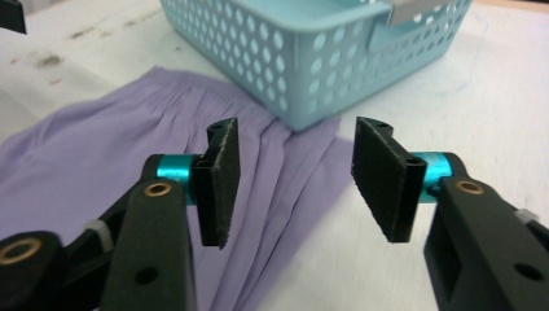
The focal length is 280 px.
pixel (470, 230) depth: 6 cm
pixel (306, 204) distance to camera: 18 cm
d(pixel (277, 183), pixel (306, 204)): 2 cm
